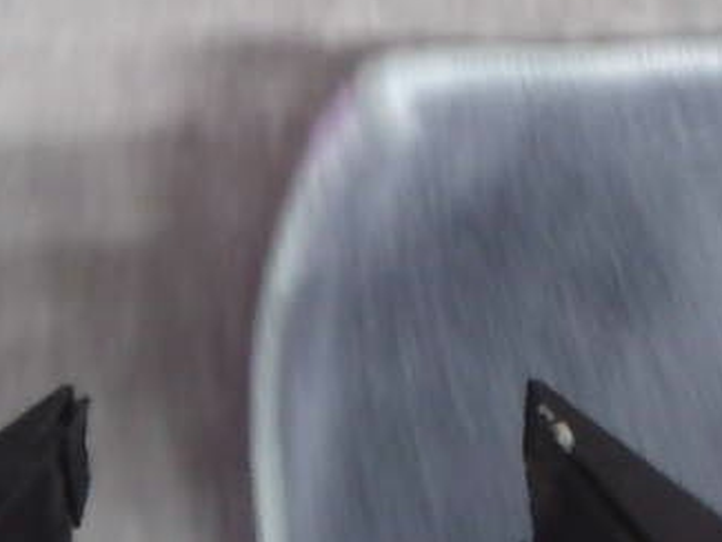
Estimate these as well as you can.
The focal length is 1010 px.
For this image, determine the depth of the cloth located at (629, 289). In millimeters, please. Close to 208 millimeters.
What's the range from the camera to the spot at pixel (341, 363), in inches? Depth: 7.0 inches.
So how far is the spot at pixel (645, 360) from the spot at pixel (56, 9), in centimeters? About 13.0 centimeters.
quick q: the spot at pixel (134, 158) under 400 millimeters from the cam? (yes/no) yes
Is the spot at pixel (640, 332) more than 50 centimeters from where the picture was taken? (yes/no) no
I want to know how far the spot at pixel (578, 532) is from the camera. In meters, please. About 0.108 meters from the camera.
